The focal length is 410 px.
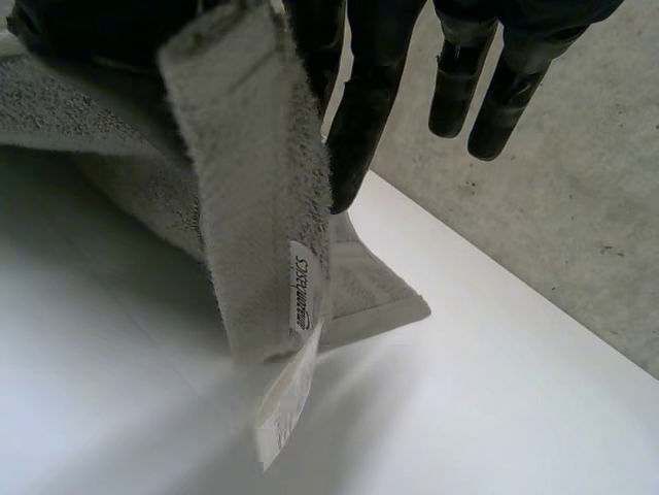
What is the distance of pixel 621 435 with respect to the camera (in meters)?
0.41

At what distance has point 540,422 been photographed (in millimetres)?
377

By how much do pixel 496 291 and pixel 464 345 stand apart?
0.16 m

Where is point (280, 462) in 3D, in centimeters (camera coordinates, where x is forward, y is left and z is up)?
(24.3, 2.7, -13.1)

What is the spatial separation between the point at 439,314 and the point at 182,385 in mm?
293

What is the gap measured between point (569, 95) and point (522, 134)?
75 millimetres

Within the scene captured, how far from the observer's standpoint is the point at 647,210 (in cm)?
52.7

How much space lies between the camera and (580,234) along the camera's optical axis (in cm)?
57.2

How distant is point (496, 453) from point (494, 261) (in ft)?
1.19

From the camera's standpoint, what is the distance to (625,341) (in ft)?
1.85

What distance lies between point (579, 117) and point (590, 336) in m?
0.31

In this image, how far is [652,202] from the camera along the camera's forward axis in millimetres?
523

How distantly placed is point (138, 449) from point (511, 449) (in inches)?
11.36

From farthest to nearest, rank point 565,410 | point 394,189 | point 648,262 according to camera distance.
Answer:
point 394,189 → point 648,262 → point 565,410

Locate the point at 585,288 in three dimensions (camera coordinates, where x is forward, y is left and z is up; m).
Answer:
(0.579, -0.373, -0.063)

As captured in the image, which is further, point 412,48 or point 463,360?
point 412,48

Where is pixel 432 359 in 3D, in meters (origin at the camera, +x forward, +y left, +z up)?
(0.379, -0.100, -0.108)

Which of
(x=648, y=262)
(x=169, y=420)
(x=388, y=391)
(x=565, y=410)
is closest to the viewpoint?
(x=169, y=420)

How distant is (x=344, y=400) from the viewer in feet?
0.98

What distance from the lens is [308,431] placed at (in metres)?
0.27

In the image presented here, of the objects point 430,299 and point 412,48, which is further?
point 412,48

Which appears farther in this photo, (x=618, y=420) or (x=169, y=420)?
(x=618, y=420)

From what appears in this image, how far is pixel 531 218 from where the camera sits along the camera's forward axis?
0.60 meters
